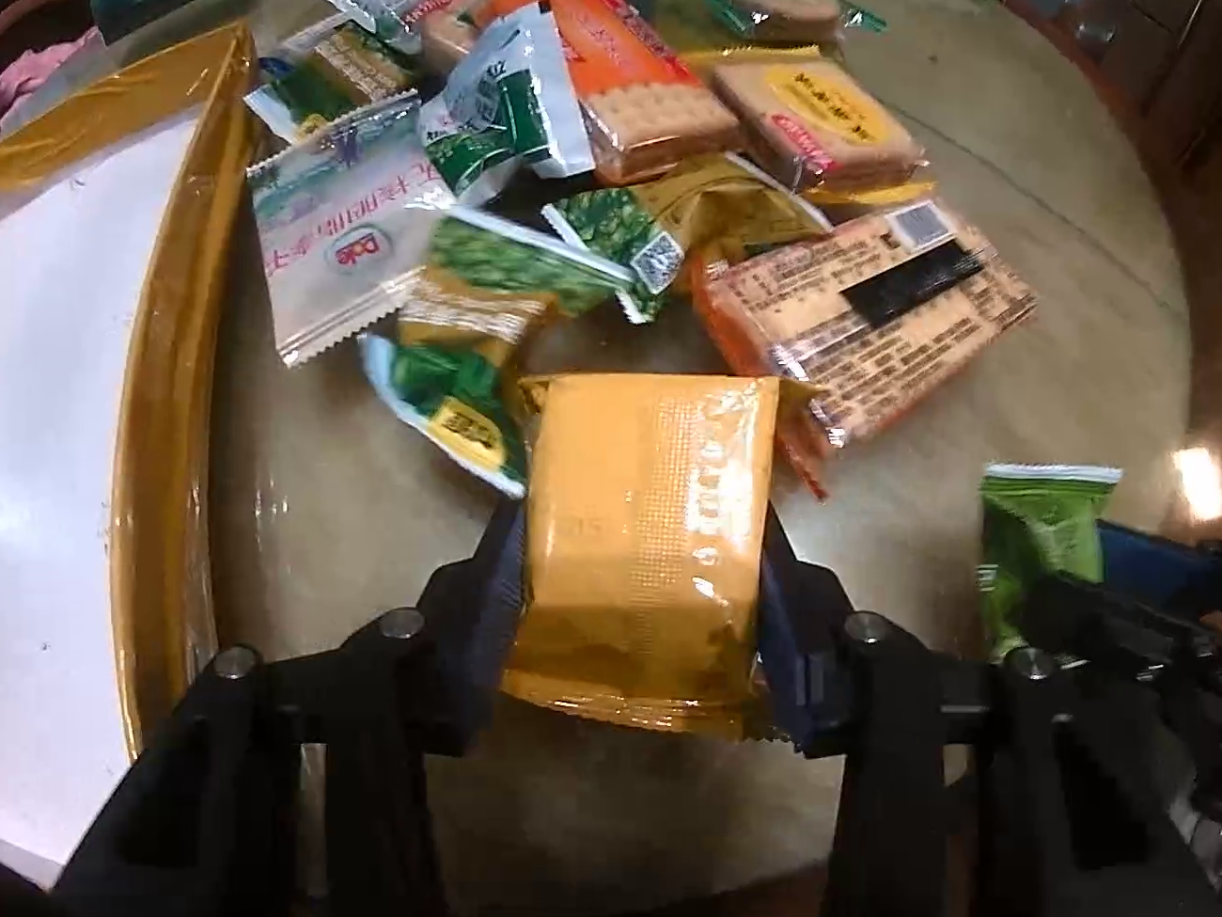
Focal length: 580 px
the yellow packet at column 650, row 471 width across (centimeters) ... 4.4
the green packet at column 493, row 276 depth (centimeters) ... 13.9
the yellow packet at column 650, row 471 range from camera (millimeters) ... 106
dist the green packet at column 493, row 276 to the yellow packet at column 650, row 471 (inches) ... 2.6
